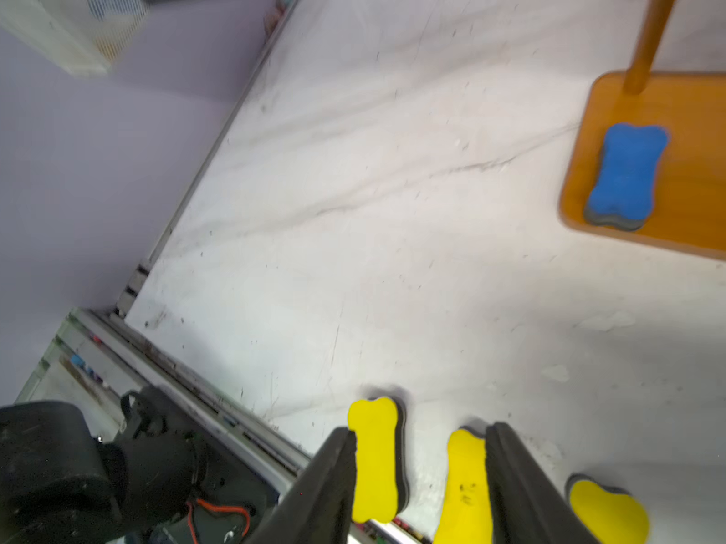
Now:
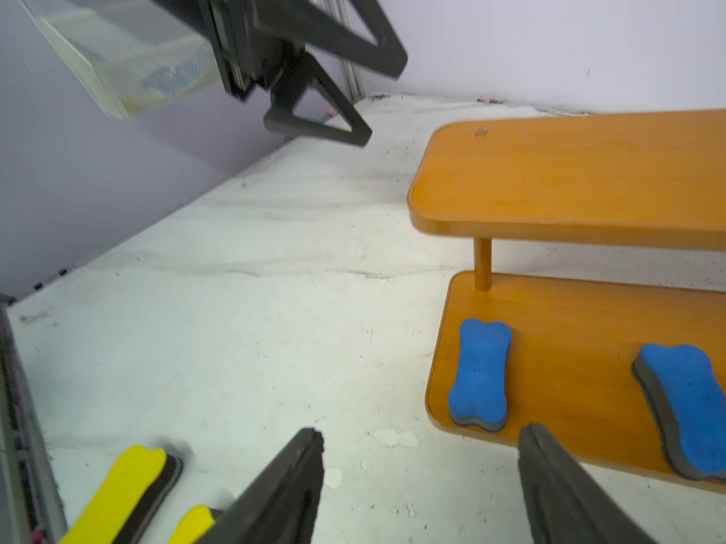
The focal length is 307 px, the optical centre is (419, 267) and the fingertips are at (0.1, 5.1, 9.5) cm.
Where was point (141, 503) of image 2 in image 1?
[396, 443]
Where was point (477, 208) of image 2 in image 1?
out of view
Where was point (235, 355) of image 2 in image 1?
[385, 294]
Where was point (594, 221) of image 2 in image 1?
out of view
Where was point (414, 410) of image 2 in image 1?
[614, 291]
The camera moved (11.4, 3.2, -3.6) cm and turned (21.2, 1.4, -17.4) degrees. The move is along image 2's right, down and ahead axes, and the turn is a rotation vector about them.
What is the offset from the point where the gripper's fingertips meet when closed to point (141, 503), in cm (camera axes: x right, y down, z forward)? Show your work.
In image 1: (396, 443)
Lens distortion: small
With the camera's turn undone = (396, 443) rotated by (-21.2, -1.4, 17.4) degrees = (286, 620)
Parallax in x = 286 − 141 = 145 px
Pixels from centre = 286 − 419 = -133 px
Depth = (focal length × move right − pixels from centre × move ahead) ÷ parallax = (307 × 11.4 − (-133) × (-3.6)) ÷ 145 = (3499.8 − 478.8) ÷ 145 = 3021 ÷ 145 = 20.8 cm
Right of the camera ≈ -18.9 cm
Down from the camera ≈ 15.0 cm
From the fingertips = (right, down, depth) − fingertips = (-18.9, 15.0, 20.8) − (0.1, 5.1, 9.5) = (-19.0, 9.9, 11.3) cm
Is that point where the fingertips would close? no
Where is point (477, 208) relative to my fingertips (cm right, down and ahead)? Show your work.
In image 1: out of view, so can't triangulate
Depth by eye ≈ 13.7 cm
Right of the camera ≈ 2.6 cm
Down from the camera ≈ -2.4 cm
From the fingertips = (right, down, depth) − fingertips = (2.6, -2.4, 13.7) − (0.1, 5.1, 9.5) = (2.5, -7.5, 4.2) cm
Is that point where the fingertips would close? no
